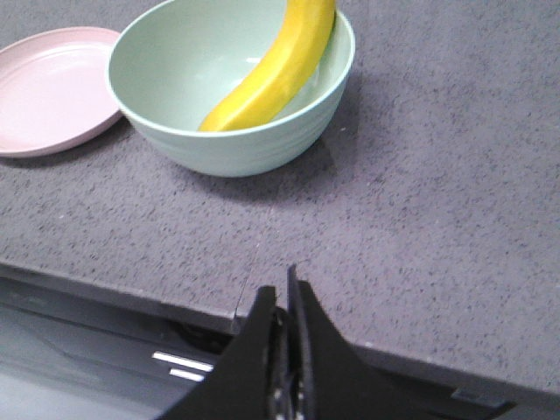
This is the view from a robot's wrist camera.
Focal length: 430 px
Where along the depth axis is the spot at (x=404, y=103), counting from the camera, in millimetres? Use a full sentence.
Along the camera's viewing axis, the spot at (x=404, y=103) is 426 millimetres out.

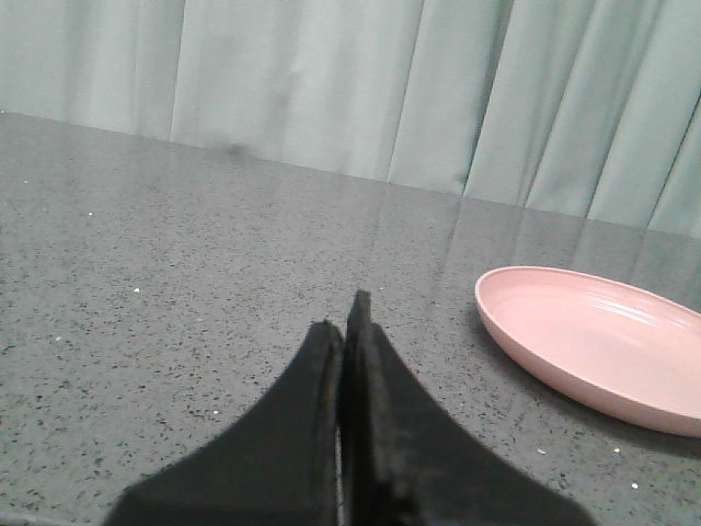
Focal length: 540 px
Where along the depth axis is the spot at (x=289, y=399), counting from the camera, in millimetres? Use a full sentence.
Along the camera's viewing axis, the spot at (x=289, y=399) is 84 millimetres out.

